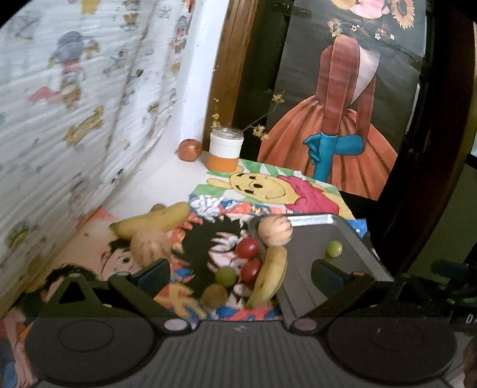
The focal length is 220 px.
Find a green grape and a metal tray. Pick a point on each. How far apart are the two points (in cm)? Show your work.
Green grape: pixel (226, 275), depth ~ 25.3 cm
Metal tray: pixel (313, 231), depth ~ 39.3 cm
Offset across the image ~ 15.7 cm
Depth offset = 39.3 - 25.3 = 14.0 cm
Total distance = sqrt(offset across the image**2 + depth offset**2) = sqrt(15.7**2 + 14.0**2) = 21.0 cm
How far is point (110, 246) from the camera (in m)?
0.266
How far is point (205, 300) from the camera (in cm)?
21.9
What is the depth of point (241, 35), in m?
0.466
